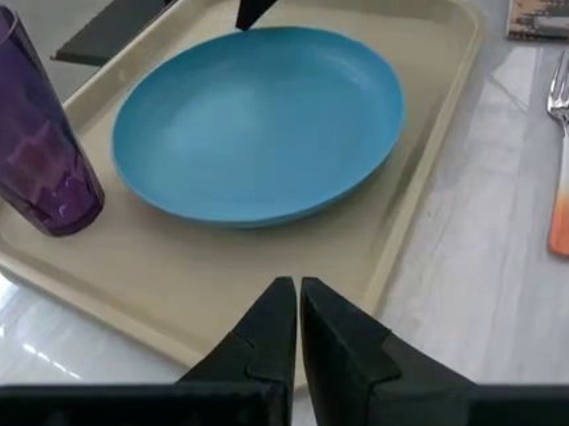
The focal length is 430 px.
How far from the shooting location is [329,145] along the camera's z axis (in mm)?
384

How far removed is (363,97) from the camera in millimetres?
395

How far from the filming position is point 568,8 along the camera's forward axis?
0.455m

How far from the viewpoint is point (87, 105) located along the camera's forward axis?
44.7 centimetres

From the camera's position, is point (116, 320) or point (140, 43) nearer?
point (116, 320)

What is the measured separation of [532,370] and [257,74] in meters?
0.347

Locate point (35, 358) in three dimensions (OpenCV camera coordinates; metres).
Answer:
(-0.182, 0.107, 0.299)

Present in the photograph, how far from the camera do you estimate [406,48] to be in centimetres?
46.0

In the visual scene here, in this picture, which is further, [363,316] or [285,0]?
[285,0]

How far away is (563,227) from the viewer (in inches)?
12.07

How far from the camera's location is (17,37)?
0.254m

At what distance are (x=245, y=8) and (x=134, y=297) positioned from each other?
281 millimetres

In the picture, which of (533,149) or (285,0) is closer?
(533,149)

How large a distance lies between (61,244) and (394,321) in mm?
275

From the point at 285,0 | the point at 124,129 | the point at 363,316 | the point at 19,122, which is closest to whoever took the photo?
the point at 363,316

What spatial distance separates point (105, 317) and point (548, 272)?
0.303 metres

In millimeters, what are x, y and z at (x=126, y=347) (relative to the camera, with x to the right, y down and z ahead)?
(-113, 96, 300)

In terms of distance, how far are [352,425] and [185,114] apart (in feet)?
1.323

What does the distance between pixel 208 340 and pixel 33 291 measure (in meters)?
0.154

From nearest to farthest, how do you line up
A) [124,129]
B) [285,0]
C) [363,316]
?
[363,316]
[124,129]
[285,0]

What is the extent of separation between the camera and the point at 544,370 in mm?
265

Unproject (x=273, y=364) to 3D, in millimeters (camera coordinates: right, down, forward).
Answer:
(-2, 22, 63)

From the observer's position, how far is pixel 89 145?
1.414 ft
